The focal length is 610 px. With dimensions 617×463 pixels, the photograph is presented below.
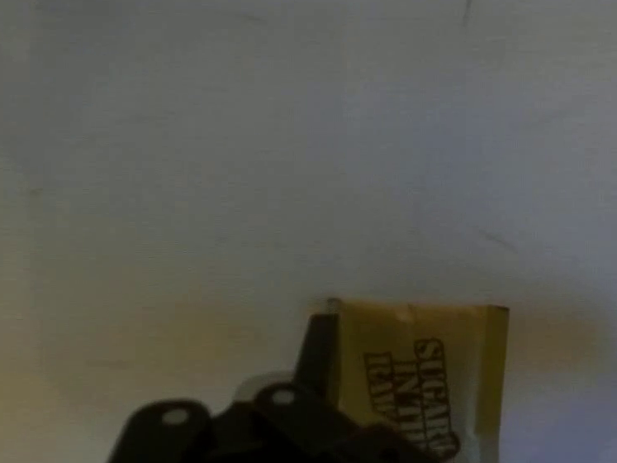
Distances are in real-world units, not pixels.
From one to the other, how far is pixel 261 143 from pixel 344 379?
0.068 meters

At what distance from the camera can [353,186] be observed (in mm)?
160

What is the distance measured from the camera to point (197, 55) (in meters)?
0.162

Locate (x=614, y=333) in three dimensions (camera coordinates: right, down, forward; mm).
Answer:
(84, 28, 157)

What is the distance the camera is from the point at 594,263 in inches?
6.09

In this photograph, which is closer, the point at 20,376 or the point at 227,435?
the point at 227,435

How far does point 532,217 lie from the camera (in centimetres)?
15.5

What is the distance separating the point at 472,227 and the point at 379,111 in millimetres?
39

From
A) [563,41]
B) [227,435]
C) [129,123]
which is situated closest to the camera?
[227,435]

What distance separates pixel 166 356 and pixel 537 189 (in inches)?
4.48

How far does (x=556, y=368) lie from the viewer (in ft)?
0.531

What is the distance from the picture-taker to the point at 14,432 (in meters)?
0.192

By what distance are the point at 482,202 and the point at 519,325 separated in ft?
0.119

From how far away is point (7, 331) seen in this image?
185 millimetres

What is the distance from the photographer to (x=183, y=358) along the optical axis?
179 millimetres

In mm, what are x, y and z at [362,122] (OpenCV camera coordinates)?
(14, -28, 157)

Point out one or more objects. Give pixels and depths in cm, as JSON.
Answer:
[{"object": "sugar packet", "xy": [406, 331], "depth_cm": 16.2}]
